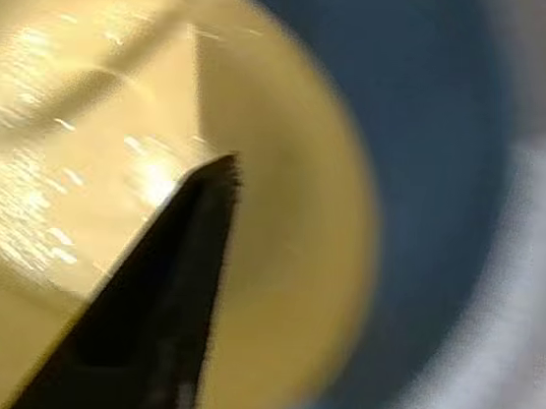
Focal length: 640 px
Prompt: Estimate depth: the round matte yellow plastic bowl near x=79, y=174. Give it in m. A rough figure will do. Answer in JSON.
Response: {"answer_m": 0.16}

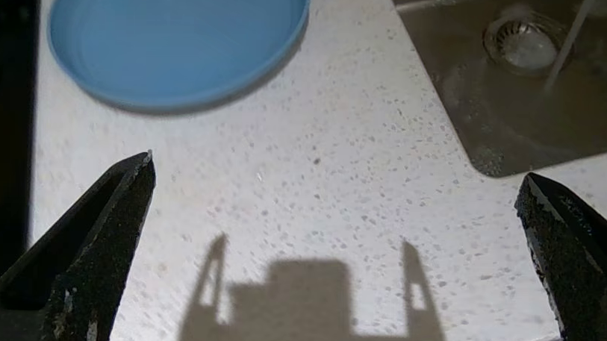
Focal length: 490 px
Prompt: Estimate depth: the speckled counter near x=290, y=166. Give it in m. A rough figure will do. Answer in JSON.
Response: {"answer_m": 0.32}

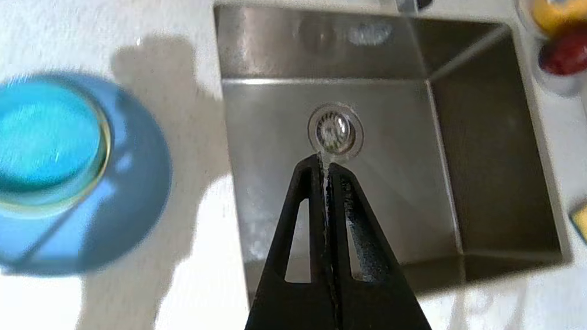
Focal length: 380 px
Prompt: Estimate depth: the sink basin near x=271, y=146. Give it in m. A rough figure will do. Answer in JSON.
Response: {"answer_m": 0.72}

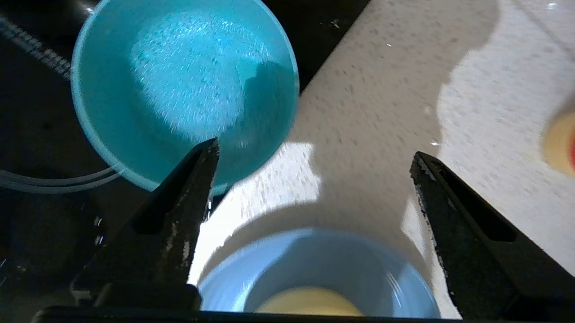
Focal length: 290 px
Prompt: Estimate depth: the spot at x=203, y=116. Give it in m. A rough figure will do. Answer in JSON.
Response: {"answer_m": 0.19}

